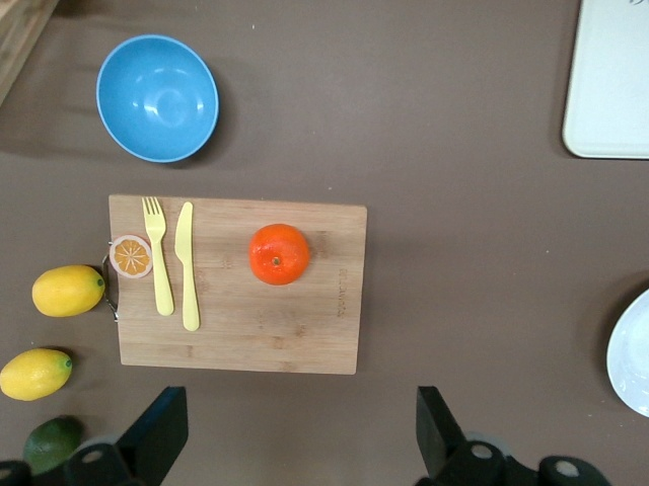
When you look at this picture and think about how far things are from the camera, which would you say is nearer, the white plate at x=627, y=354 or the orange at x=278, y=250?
The orange
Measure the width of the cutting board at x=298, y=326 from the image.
32.4 centimetres
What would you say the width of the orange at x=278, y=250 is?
7.1 centimetres
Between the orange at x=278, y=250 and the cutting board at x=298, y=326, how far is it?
13.2 centimetres
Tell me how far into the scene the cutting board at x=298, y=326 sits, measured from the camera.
54.0 centimetres
